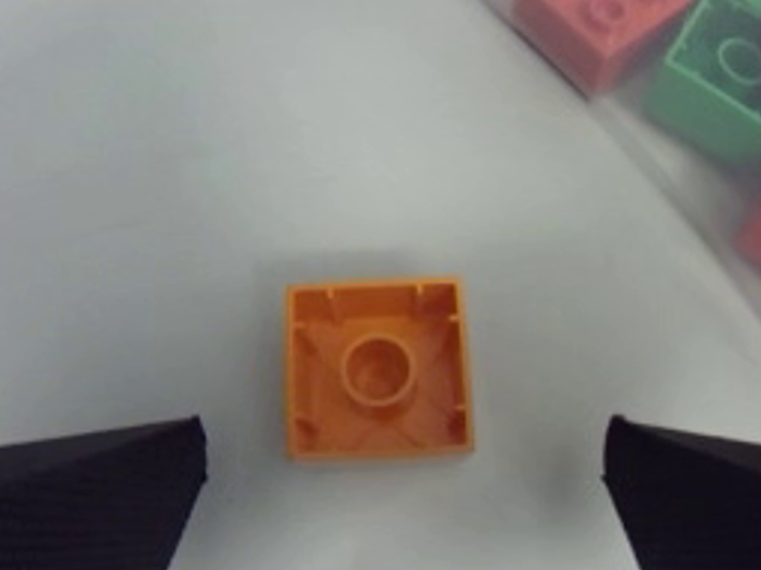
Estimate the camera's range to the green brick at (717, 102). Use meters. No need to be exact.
Seen from the camera, the green brick at (717, 102) lies at a depth of 0.12m.
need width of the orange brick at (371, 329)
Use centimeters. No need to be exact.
Edge to edge, the orange brick at (371, 329) spans 3cm.
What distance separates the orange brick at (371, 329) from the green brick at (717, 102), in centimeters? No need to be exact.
The 3D distance between the orange brick at (371, 329) and the green brick at (717, 102) comes to 8cm.
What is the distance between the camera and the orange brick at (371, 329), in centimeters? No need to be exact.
In camera coordinates, the orange brick at (371, 329) has a depth of 13cm.
